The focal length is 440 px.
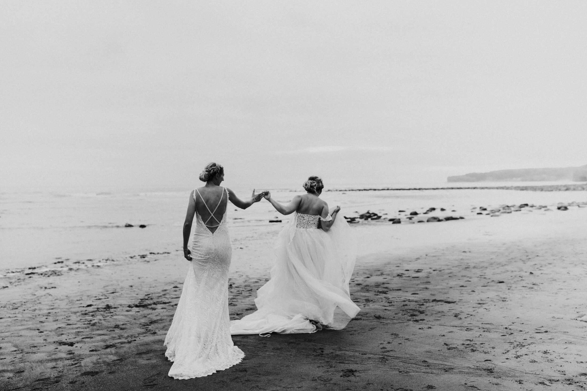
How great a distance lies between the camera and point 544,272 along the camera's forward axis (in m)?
10.5

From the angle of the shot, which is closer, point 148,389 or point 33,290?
point 148,389

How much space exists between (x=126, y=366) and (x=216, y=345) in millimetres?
1084

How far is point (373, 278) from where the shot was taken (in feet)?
35.4

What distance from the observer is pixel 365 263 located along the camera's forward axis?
13.0 m

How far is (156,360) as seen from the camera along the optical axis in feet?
17.9

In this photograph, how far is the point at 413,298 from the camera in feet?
28.2

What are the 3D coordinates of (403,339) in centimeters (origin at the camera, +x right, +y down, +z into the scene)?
(153, 201, 611)

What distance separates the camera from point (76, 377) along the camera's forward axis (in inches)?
194

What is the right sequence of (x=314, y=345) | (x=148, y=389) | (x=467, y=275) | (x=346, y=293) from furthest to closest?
1. (x=467, y=275)
2. (x=346, y=293)
3. (x=314, y=345)
4. (x=148, y=389)

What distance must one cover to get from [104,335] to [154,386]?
228cm

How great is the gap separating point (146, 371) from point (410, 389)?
2.97 metres

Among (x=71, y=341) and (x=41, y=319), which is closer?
(x=71, y=341)

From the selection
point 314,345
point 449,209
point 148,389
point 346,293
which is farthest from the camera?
point 449,209

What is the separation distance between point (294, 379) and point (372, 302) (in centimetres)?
395

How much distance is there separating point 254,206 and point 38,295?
33.8 m

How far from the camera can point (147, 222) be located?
26.4 metres

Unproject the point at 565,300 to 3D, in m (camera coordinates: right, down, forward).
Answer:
(4.86, 1.88, 7.87)

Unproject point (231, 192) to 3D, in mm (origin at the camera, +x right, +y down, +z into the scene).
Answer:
(-808, -35, 5750)

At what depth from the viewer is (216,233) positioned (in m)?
5.82

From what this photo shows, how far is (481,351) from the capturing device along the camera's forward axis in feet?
18.1

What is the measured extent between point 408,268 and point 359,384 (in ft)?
25.0

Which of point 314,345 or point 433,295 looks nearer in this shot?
point 314,345
